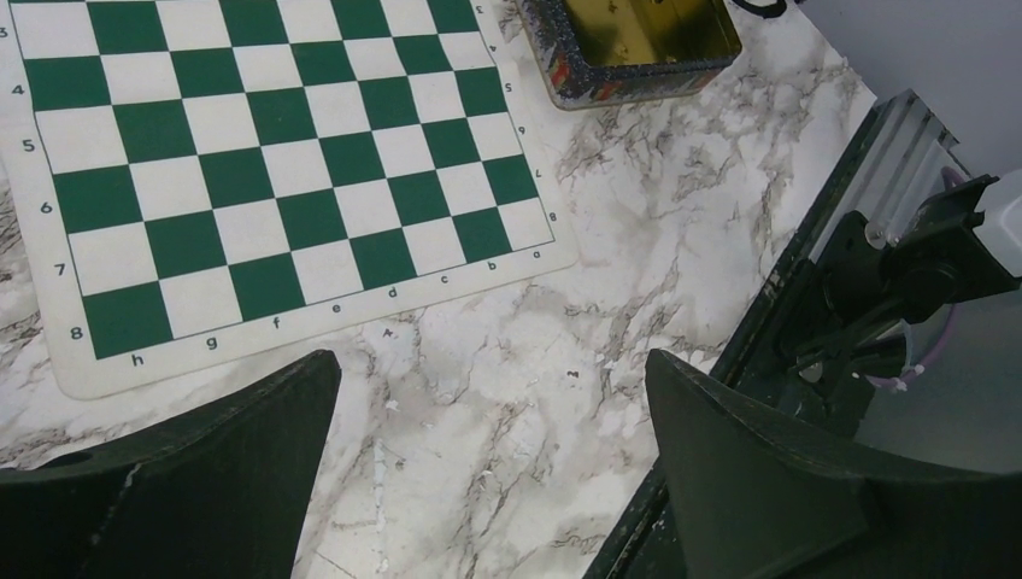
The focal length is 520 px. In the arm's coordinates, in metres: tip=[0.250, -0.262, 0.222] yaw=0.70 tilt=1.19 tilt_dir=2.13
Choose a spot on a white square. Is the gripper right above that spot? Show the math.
White square: at (111, 252)
Spot straight below the gripper: (394, 414)
Error right in the image ≈ -0.167 m
Error up in the image ≈ 0.086 m
Image right, in the arm's axes = (cos(yaw), sin(yaw)) = (cos(0.70), sin(0.70)) = (0.765, 0.644)
Image up, in the arm's axes = (-sin(yaw), cos(yaw)) = (-0.644, 0.765)
Move = error right × image right + error up × image up = -0.167 × (0.765, 0.644) + 0.086 × (-0.644, 0.765) = (-0.183, -0.042) m
New position = tip + move = (0.250, -0.262) + (-0.183, -0.042) = (0.067, -0.304) m
Distance to move = √((-0.183)² + (-0.042)²) = 0.188 m
Lined up (within 0.02 m)? 0.188 ≥ 0.02, so no
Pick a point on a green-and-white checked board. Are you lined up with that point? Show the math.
Green-and-white checked board: at (282, 181)
Spot straight below the gripper: (394, 414)
Error right in the image ≈ -0.083 m
Error up in the image ≈ 0.146 m
Image right, in the arm's axes = (cos(yaw), sin(yaw)) = (cos(0.70), sin(0.70)) = (0.765, 0.644)
Image up, in the arm's axes = (-sin(yaw), cos(yaw)) = (-0.644, 0.765)
Move = error right × image right + error up × image up = -0.083 × (0.765, 0.644) + 0.146 × (-0.644, 0.765) = (-0.158, 0.058) m
New position = tip + move = (0.250, -0.262) + (-0.158, 0.058) = (0.092, -0.204) m
Distance to move = √((-0.158)² + 0.058²) = 0.168 m
Lined up (within 0.02 m)? 0.168 ≥ 0.02, so no
